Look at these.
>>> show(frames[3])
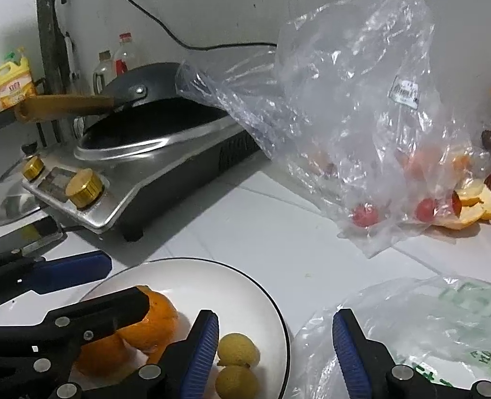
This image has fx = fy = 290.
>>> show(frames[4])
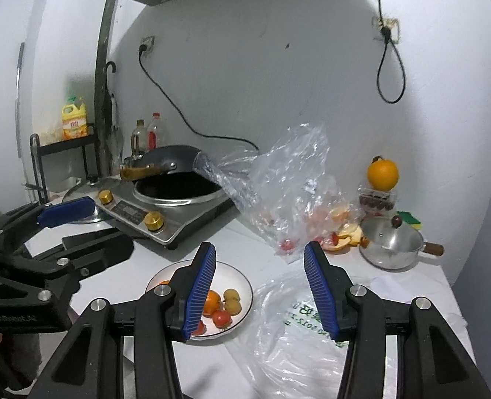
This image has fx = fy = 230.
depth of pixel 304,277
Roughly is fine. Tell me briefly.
364 mm, roughly.
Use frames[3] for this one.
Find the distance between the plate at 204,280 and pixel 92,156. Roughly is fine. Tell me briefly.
That's roughly 249 mm.
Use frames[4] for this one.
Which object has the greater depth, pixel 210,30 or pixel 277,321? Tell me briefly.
I'd go with pixel 210,30.
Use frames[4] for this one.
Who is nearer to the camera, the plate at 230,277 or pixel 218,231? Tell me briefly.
That would be the plate at 230,277.
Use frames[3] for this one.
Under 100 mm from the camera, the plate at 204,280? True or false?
False.
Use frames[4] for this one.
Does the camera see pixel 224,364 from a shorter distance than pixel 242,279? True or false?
True.
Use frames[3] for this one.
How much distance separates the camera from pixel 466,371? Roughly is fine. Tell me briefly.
Around 137 mm.
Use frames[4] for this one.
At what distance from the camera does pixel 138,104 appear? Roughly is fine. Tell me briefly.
It's roughly 937 mm from the lens.
